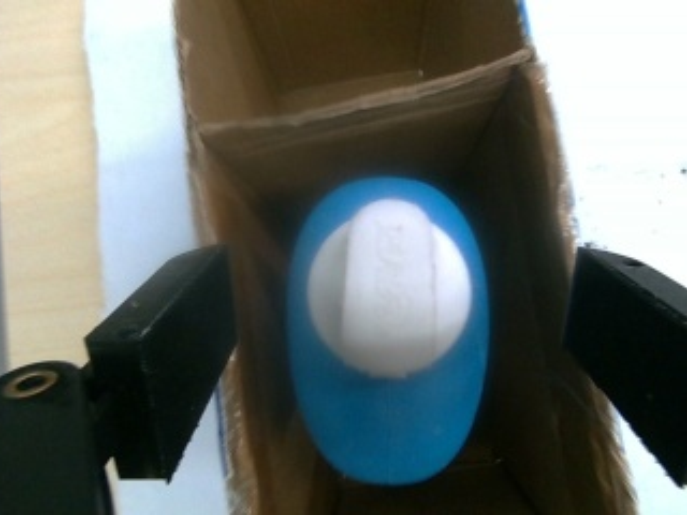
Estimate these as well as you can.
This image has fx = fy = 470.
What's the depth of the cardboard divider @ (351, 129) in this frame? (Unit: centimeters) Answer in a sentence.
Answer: The camera is 14.3 cm from the cardboard divider @ (351, 129).
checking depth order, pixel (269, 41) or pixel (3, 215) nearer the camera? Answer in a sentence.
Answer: Pixel (269, 41) is nearer the lens.
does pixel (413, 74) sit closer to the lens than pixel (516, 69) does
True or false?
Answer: false
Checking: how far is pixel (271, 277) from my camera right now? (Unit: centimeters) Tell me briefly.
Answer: Maybe 17.9 cm.
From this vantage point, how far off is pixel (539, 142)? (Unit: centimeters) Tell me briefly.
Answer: 12.5 cm.
